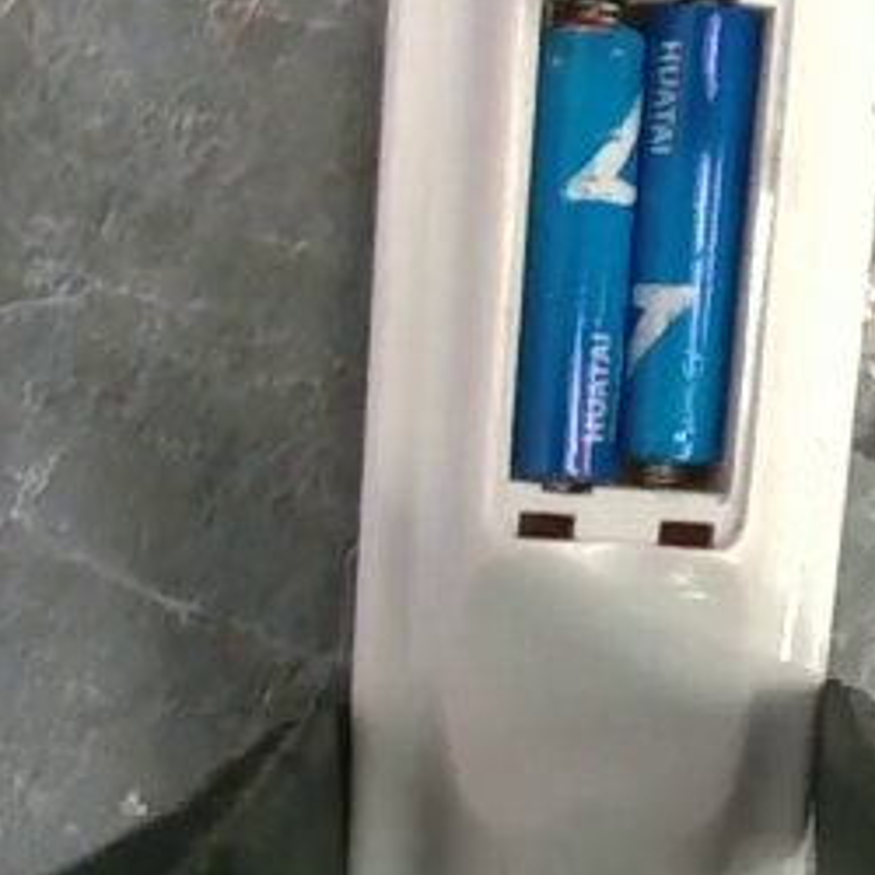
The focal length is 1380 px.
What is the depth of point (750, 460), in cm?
13.5
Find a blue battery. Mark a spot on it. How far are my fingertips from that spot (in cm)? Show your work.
Where the fingertips would meet: at (580, 733), depth ≈ 14.9 cm
Blue battery: at (701, 85), depth ≈ 12.6 cm
Ahead = object depth - fingertip depth = 12.6 - 14.9 = -2.3 cm
Right of the fingertips ≈ 1.1 cm
Down from the fingertips ≈ -6.3 cm
Total distance = √(ahead² + right² + down²) = √((-2.3)² + 1.1² + (-6.3)²) = 6.8 cm
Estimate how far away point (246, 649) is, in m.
0.150
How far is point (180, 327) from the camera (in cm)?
14.3
